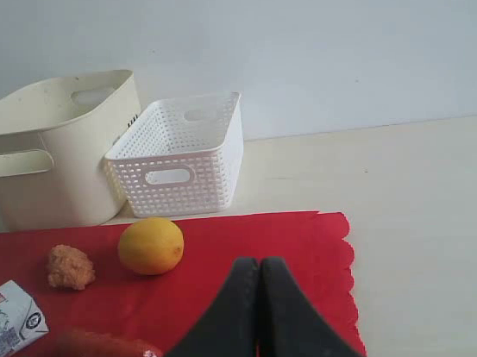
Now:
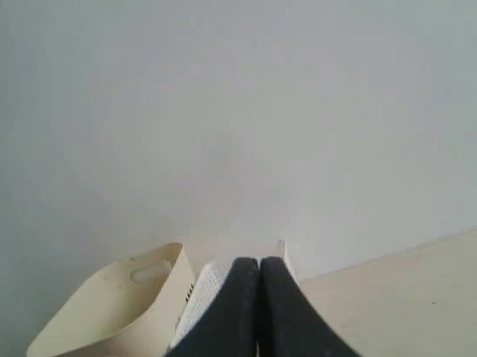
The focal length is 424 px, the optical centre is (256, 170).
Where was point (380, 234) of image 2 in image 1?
[334, 108]
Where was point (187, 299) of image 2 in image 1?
[129, 125]
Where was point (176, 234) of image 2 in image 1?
[127, 61]
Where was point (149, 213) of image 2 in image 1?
[101, 31]
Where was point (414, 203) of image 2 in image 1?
[374, 84]
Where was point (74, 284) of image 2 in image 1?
[9, 92]
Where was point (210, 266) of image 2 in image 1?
[157, 103]
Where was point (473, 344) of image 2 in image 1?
[392, 206]
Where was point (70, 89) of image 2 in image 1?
out of view
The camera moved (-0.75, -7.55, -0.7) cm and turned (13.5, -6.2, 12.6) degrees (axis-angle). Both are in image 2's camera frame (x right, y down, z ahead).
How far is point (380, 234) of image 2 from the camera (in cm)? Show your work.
Match in image 1: (334, 108)
Lens distortion: small
With the camera's turn undone = (334, 108) rotated by (-13.5, 6.2, -12.6) degrees = (376, 187)
Disparity in y = 187 - 234 = -47 px
Pixels from centre = 187 - 170 = 17 px
Depth = (focal length · move down - pixels from centre · move ahead) / disparity = (424 · (-7.55) - 17 · (-0.7)) / (-47) = (-3201.2 - (-11.9)) / (-47) = -3189.3 / (-47) = 67.9 cm
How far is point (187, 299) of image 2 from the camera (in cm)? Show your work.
Match in image 1: (129, 125)
Lens distortion: small
With the camera's turn undone = (129, 125) rotated by (-13.5, 6.2, -12.6) degrees = (181, 248)
Disparity in y = 248 - 299 = -51 px
Pixels from centre = 248 - 170 = 78 px
Depth = (focal length · move down - pixels from centre · move ahead) / disparity = (424 · (-7.55) - 78 · (-0.7)) / (-51) = (-3201.2 - (-54.6)) / (-51) = -3146.6 / (-51) = 61.7 cm
